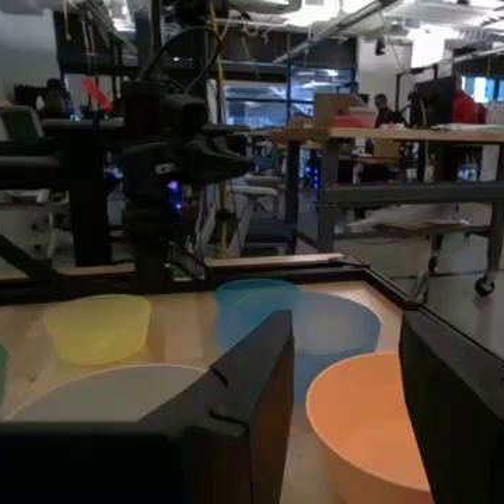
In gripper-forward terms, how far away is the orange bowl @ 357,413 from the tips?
220 millimeters or so.

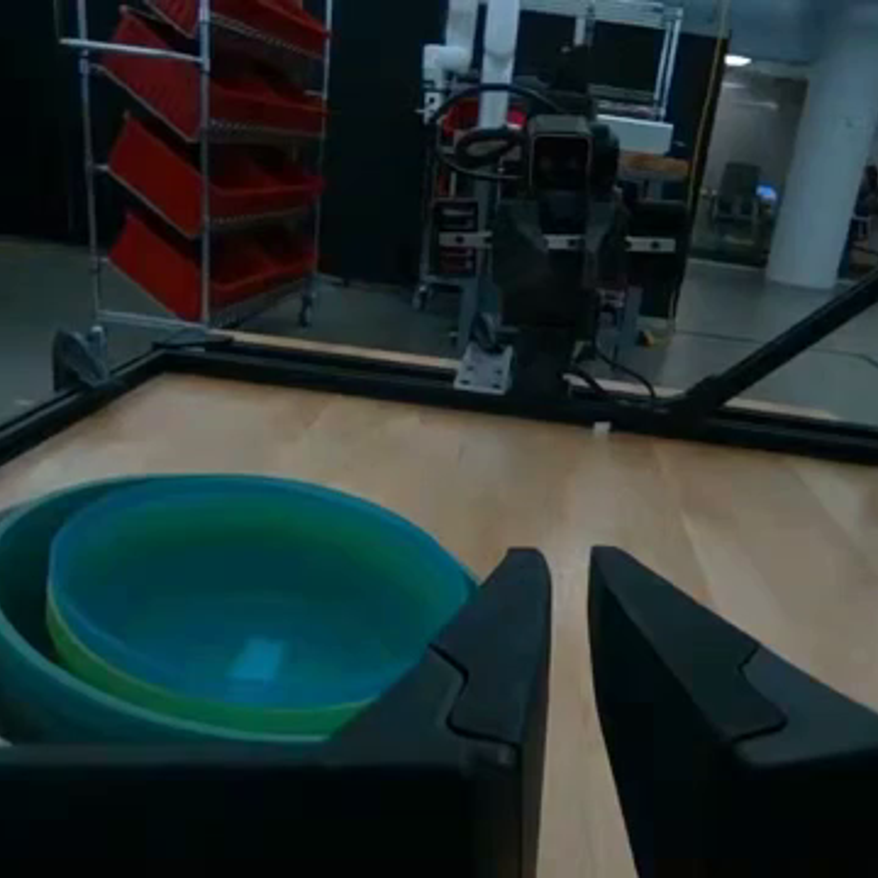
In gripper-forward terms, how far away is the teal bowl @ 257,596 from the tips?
164 millimeters or so.

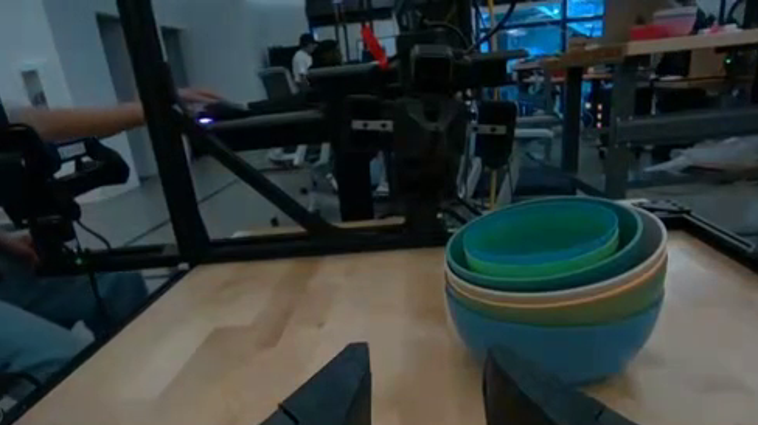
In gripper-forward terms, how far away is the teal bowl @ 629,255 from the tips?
230 millimeters or so.

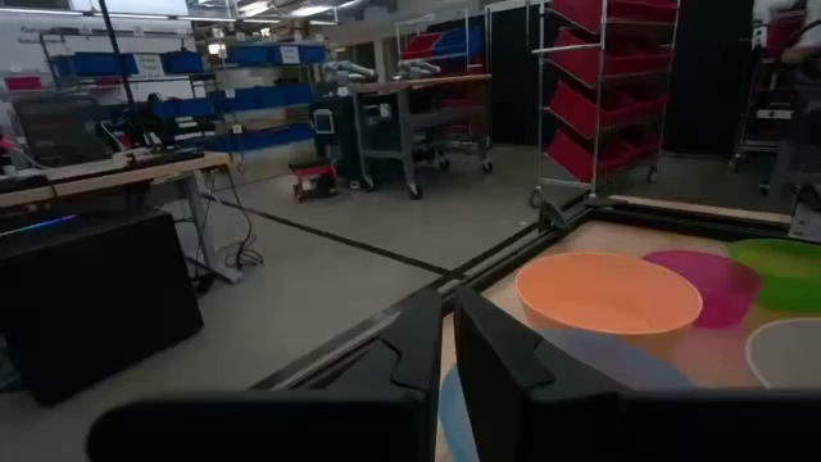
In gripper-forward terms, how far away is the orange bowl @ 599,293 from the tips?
337 millimeters or so.

